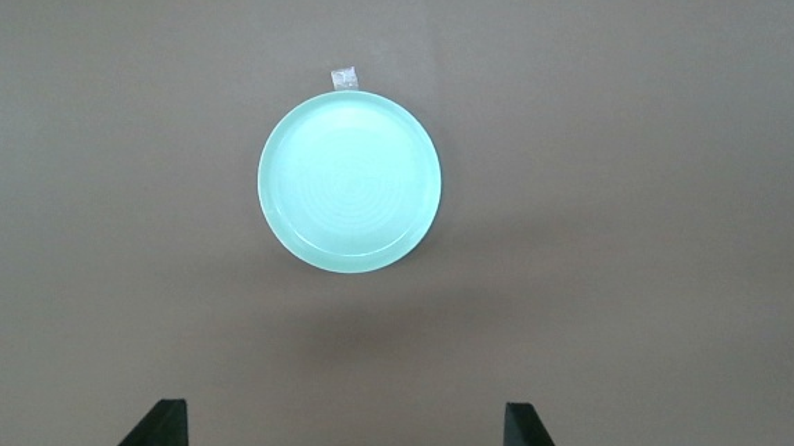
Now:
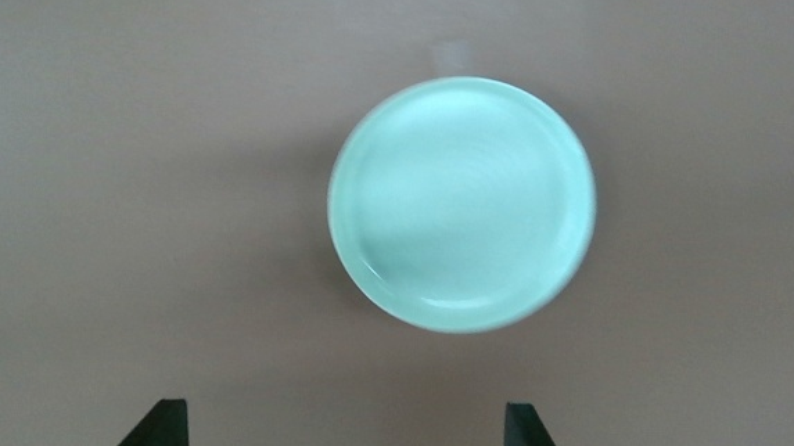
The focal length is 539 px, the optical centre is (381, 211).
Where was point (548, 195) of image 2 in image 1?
[411, 175]
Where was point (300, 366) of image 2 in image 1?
[235, 303]
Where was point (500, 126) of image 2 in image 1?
[376, 126]
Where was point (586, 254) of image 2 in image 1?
[441, 218]
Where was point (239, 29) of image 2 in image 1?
[199, 58]
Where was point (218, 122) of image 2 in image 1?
[182, 121]
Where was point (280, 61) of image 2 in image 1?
[227, 80]
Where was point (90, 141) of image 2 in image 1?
[92, 133]
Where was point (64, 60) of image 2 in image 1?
[79, 76]
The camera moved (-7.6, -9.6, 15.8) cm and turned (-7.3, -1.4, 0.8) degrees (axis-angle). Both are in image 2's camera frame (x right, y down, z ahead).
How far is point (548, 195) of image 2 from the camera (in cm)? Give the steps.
Same point in image 1: (411, 175)
Lens distortion: small
With the camera's turn undone = (411, 175) rotated by (7.3, 1.4, -0.8) degrees = (424, 104)
Disparity in x = 424 - 548 = -124 px
Pixels from centre = 424 - 381 = 43 px
Depth = (focal length * move right - pixels from centre * move ahead) / disparity = (539 * (-7.6) - 43 * 15.8) / (-124) = (-4096.4 - 679.4) / (-124) = -4775.8 / (-124) = 38.5 cm
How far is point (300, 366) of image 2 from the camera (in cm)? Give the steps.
Same point in image 1: (235, 303)
Lens distortion: small
With the camera's turn undone = (235, 303) rotated by (7.3, 1.4, -0.8) degrees = (252, 235)
Disparity in y = 235 - 366 = -131 px
Pixels from centre = 235 - 211 = 24 px
Depth = (focal length * move down - pixels from centre * move ahead) / disparity = (539 * (-9.6) - 24 * 15.8) / (-131) = (-5174.4 - 379.2) / (-131) = -5553.6 / (-131) = 42.4 cm
